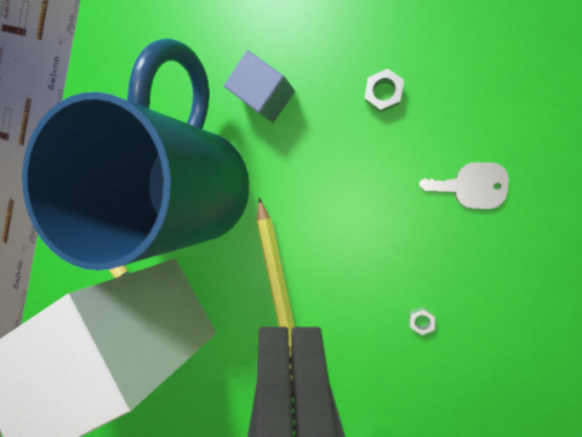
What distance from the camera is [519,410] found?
0.213 meters

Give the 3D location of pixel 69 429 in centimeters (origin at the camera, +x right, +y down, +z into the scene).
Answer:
(-10.4, 9.8, 16.3)

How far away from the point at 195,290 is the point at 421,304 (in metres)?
0.146

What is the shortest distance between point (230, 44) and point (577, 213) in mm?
221

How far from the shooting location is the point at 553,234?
20.3cm

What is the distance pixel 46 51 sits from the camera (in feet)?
3.806

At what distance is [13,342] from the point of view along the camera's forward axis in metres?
0.167

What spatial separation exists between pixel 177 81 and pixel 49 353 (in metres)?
0.179

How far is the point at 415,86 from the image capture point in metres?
0.212

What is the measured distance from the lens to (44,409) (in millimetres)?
166

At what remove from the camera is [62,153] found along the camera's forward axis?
0.171 m

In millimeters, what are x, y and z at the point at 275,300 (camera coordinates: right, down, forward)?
(-10, 51, 228)

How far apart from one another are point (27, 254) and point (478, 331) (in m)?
1.460

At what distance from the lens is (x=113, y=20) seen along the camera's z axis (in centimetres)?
25.0
